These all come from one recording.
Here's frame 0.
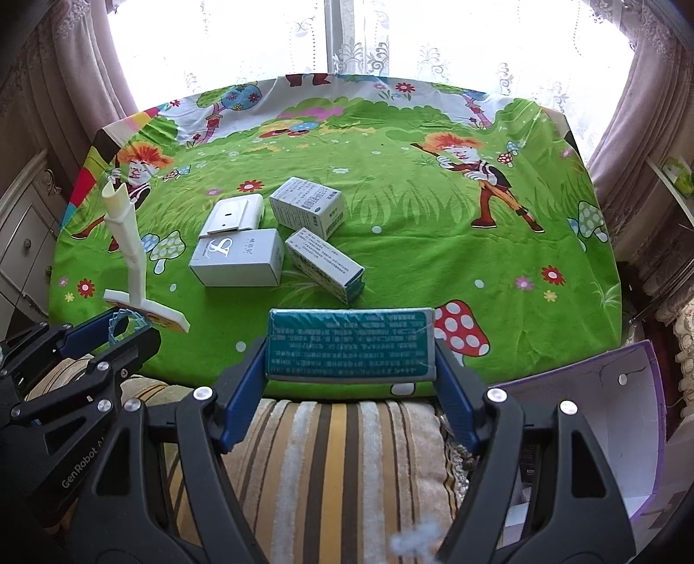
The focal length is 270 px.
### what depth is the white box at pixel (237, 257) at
8.7 in

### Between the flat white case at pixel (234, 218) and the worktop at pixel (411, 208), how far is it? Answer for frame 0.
7.8 in

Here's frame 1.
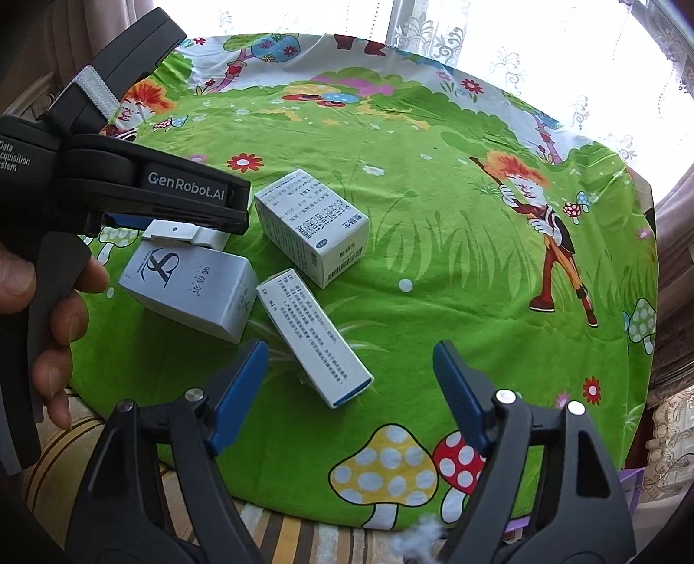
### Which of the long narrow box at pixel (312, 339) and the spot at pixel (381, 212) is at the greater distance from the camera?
the spot at pixel (381, 212)

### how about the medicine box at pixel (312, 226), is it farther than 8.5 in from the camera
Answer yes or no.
no

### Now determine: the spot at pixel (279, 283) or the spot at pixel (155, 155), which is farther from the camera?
the spot at pixel (279, 283)

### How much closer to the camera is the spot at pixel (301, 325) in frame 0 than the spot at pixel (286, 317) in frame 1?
0.9 in

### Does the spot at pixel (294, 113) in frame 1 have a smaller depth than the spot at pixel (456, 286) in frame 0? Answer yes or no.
no

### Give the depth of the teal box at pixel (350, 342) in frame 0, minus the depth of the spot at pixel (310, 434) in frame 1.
-1.0 in

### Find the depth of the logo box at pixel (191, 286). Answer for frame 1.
5.0 in

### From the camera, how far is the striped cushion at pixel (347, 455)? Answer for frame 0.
5.0 in

